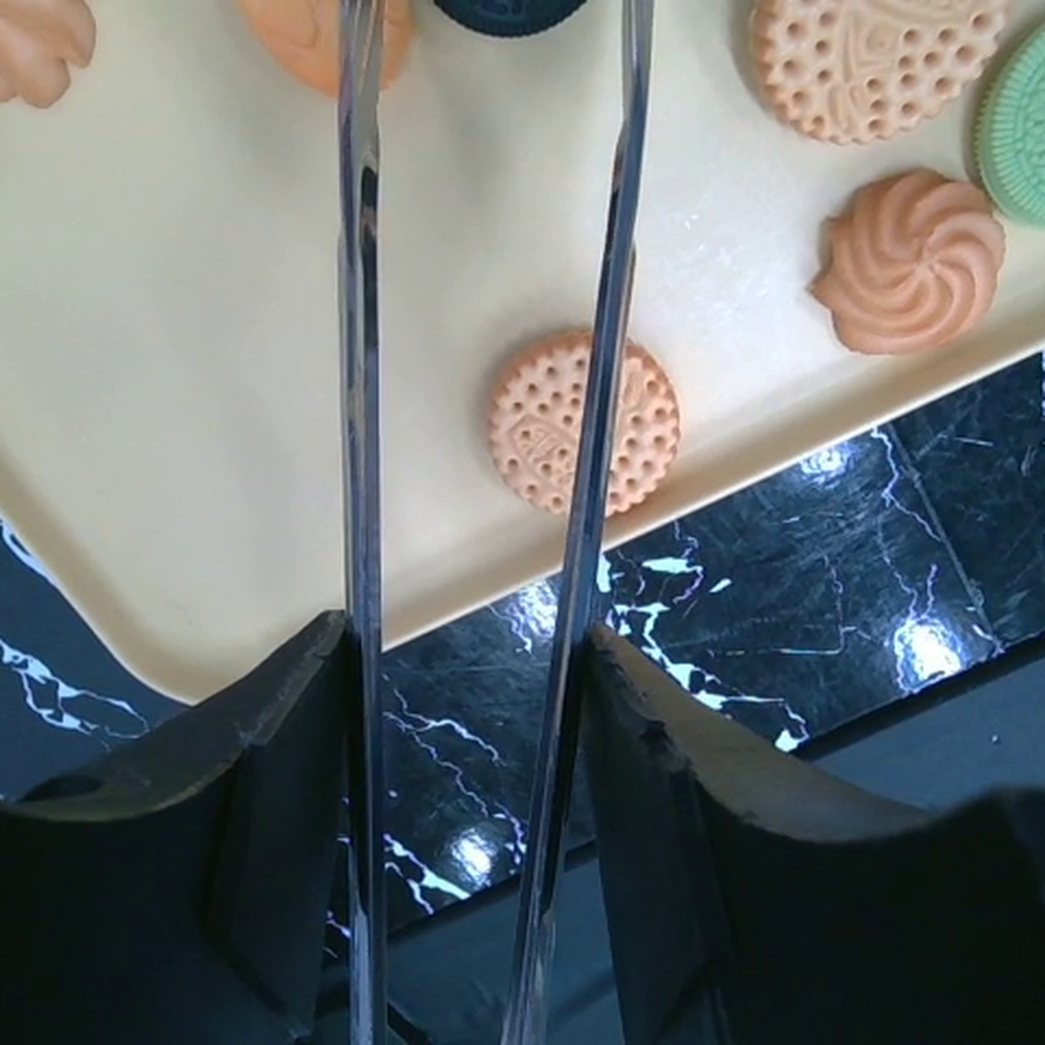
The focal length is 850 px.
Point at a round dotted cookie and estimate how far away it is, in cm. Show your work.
Location: (852, 70)
Endpoints: (758, 71), (980, 71)
Size in the image = 980 - 758 = 222 px
True size ~ 4.4 cm
Depth = focal length * true size / size in the image = 850 * 4.4 / 222 = 16.8 cm
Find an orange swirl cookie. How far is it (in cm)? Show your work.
Location: (908, 281)
Endpoints: (885, 354), (937, 172)
Size in the image = sqrt((937 - 885)**2 + (354 - 172)**2) = 189 px
True size ~ 4.1 cm
Depth = focal length * true size / size in the image = 850 * 4.1 / 189 = 18.4 cm
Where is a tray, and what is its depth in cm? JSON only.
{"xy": [107, 332], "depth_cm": 21.7}
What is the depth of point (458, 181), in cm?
19.8
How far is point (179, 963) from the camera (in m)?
0.065
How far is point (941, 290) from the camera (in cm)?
19.0
